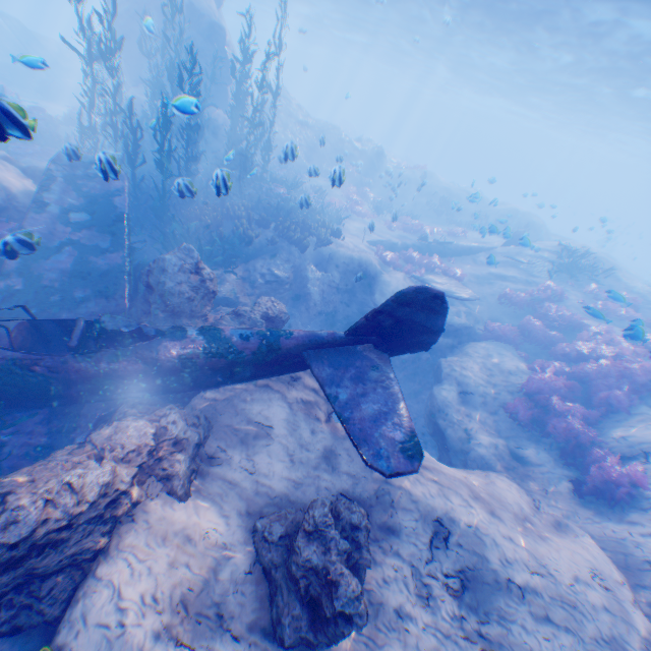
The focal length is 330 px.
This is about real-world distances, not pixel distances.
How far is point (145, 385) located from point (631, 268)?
59550mm

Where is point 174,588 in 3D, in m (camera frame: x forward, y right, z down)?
(3.82, -1.77, 3.08)

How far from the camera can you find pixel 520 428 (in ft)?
33.9

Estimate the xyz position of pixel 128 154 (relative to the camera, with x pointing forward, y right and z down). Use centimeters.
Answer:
(1039, -628, -547)

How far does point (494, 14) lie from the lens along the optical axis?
19688 mm

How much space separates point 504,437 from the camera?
33.1ft

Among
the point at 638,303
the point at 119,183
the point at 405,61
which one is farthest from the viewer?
the point at 405,61

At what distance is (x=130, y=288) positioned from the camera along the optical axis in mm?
7648

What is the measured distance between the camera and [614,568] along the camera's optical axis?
5.87 meters

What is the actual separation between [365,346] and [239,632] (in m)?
4.42

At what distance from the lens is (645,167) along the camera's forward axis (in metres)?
58.8

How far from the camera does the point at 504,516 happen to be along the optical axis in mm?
5773

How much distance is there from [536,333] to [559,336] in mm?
838

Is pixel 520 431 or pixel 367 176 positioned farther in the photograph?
pixel 367 176

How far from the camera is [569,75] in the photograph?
84.1 ft

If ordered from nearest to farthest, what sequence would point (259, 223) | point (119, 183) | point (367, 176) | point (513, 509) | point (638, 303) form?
1. point (513, 509)
2. point (119, 183)
3. point (259, 223)
4. point (638, 303)
5. point (367, 176)

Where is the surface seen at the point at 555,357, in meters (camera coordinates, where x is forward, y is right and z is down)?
(12.86, 9.10, 1.27)

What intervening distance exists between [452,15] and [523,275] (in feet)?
62.4

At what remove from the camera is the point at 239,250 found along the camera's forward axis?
12367 millimetres

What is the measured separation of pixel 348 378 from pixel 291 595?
3.00 metres

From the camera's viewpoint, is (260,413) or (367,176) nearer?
(260,413)

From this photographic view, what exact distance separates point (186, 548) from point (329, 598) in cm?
187

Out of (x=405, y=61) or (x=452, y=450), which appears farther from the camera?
(x=405, y=61)
